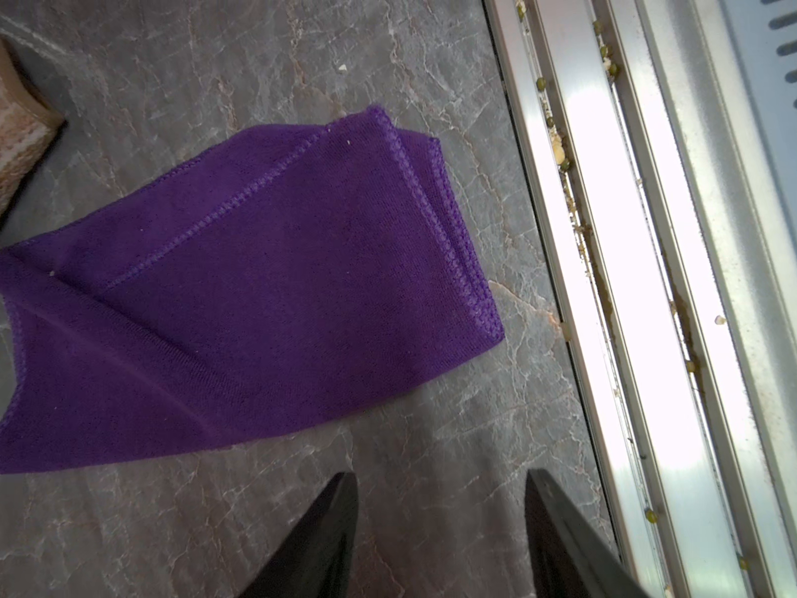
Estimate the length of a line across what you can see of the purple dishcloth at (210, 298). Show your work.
Actual size ~ 14.9 cm
Endpoints: (167, 174), (258, 437)
Apparent size = sqrt((258 - 167)**2 + (437 - 174)**2) = 278 px
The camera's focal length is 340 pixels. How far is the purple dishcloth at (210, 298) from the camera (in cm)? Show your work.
Depth = focal length * actual size / apparent size = 340 * 14.9 / 278 = 18.2 cm
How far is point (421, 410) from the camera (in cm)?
16.1
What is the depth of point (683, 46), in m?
0.144
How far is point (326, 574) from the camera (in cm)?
7.3
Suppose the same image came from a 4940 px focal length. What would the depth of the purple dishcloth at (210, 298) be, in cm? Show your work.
Depth = focal length * actual size / apparent size = 4940 * 14.9 / 278 = 264.8 cm
